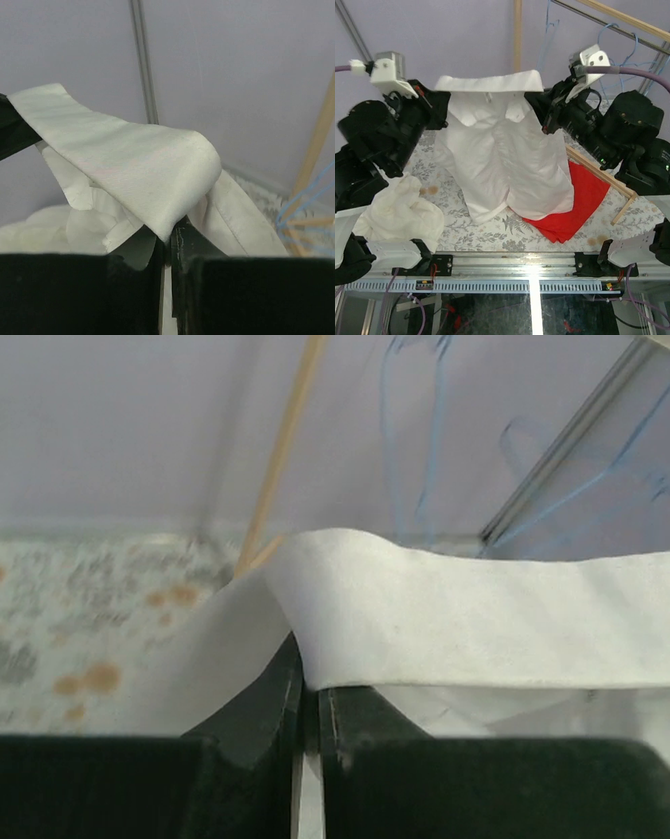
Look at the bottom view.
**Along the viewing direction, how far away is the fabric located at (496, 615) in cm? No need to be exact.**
about 13 cm

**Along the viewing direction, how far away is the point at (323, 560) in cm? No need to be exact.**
about 12 cm

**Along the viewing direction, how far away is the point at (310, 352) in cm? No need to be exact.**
about 51 cm

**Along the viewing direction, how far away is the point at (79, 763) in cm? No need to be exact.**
about 3 cm

